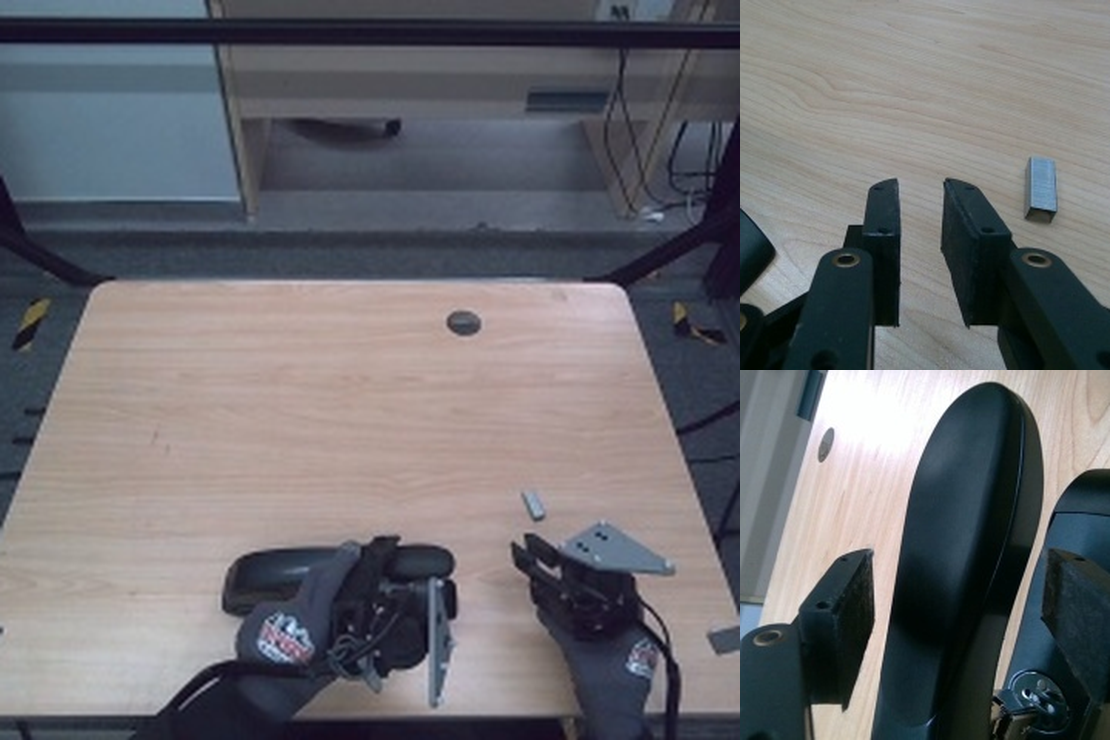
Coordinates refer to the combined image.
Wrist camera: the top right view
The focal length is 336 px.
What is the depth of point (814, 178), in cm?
18.7
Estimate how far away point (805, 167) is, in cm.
19.2
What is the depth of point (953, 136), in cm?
20.4
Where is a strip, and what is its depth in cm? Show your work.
Location: (1041, 190)
Edge pixels: (1026, 189), (1056, 189)
Apparent size = 1056 - 1026 = 30 px
True size ≈ 1.4 cm
Distance = focal length · true size / apparent size = 336 · 1.4 / 30 = 15.7 cm
